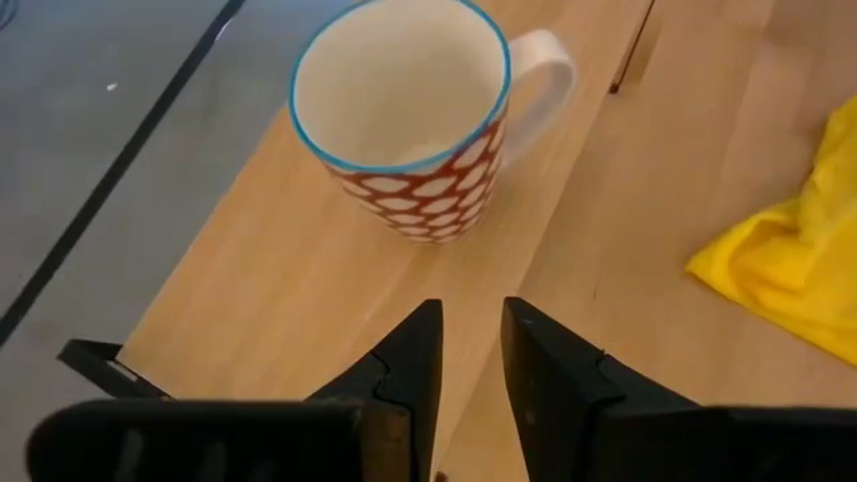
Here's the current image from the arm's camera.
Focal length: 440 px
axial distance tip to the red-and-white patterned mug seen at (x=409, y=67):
10.2 cm
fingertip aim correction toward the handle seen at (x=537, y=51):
right: 3.1 cm, up: 6.9 cm
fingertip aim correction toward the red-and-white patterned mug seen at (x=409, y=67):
left: 2.0 cm, up: 6.4 cm
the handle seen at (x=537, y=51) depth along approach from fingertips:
9.0 cm
